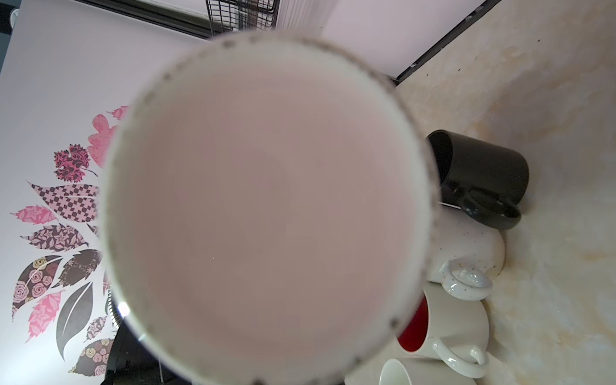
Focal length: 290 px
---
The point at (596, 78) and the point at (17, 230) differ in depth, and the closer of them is the point at (596, 78).
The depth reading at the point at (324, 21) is 0.648 m.
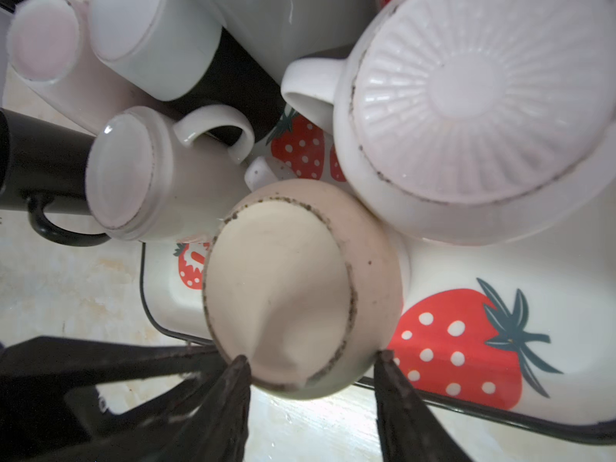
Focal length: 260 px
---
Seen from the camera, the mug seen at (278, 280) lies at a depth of 0.098 m.
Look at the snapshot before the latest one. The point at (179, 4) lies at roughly 0.657 m from the camera.
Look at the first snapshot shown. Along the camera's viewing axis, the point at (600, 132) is 0.289 m out.
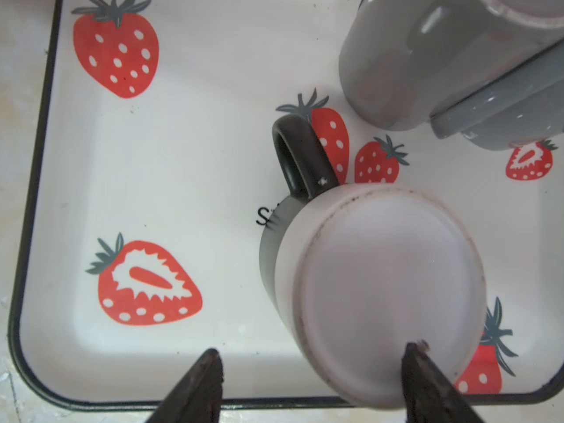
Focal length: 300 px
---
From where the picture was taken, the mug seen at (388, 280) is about 0.096 m away.
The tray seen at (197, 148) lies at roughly 0.193 m from the camera.
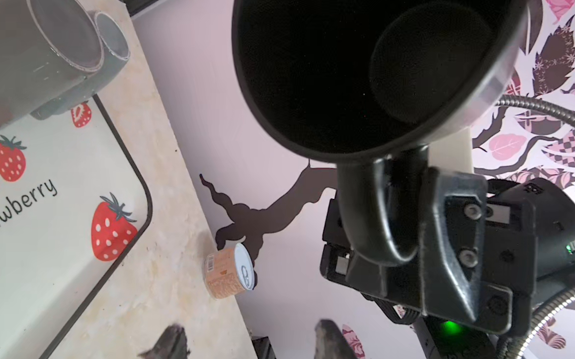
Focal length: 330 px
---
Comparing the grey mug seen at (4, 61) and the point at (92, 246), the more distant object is the point at (92, 246).
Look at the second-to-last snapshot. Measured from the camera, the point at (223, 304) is 0.193 m away.
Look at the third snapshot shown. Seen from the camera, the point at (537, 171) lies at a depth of 0.207 m.
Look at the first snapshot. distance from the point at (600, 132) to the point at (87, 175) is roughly 0.872 m
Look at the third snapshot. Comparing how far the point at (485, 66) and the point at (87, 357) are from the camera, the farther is the point at (87, 357).
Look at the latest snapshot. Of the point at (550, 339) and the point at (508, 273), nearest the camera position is the point at (508, 273).
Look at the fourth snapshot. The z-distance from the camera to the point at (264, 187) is 0.693 m.
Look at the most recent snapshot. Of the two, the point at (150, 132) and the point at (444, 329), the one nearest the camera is the point at (444, 329).
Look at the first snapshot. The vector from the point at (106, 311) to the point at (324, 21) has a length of 0.797 m.
